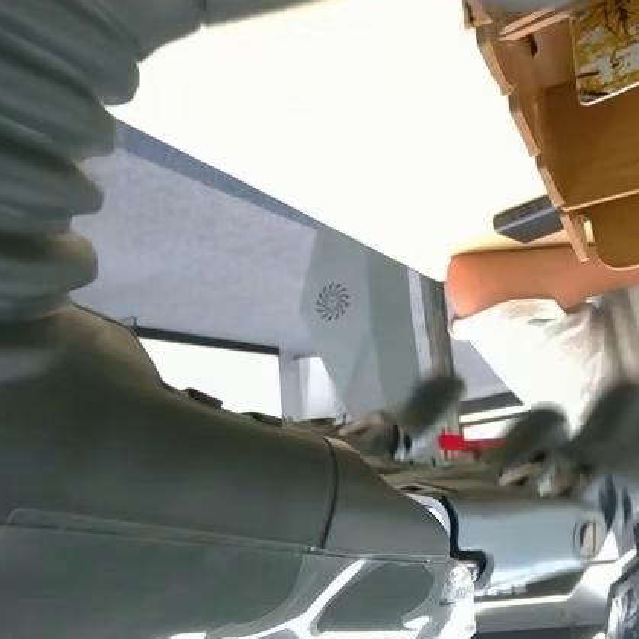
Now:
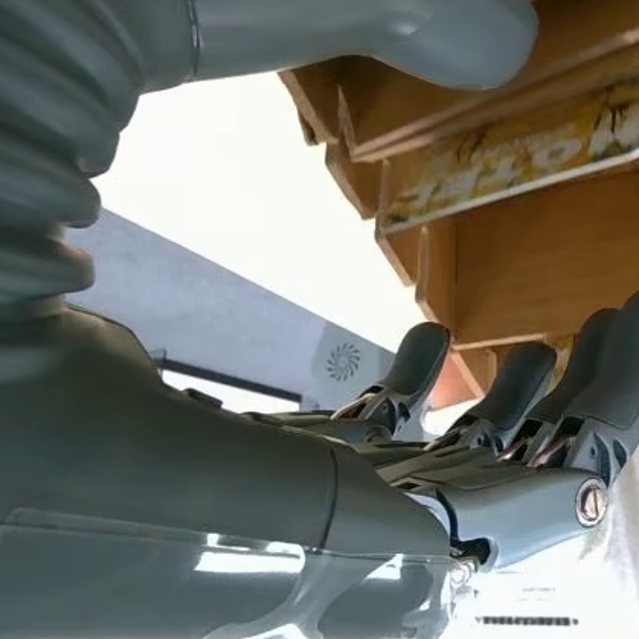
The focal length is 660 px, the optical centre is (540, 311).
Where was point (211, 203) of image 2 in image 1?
[262, 127]
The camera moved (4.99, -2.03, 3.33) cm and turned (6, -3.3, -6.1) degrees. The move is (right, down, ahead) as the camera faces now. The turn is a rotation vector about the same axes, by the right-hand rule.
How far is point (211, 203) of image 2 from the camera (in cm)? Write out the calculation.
Match in image 1: (262, 127)
Lens distortion: small
Without the rotation = (262, 127) rotated by (-6, 3.3, 6.1) degrees = (328, 178)
Shift in x = 328 - 211 = 117 px
Pixels from centre = 328 - 540 = -212 px
Depth = (focal length * move right - pixels from centre * move ahead) / shift = (660 * 4.99 - (-212) * 3.33) / 117 = (3293.4 - (-705.96)) / 117 = 3999.36 / 117 = 34.2 cm
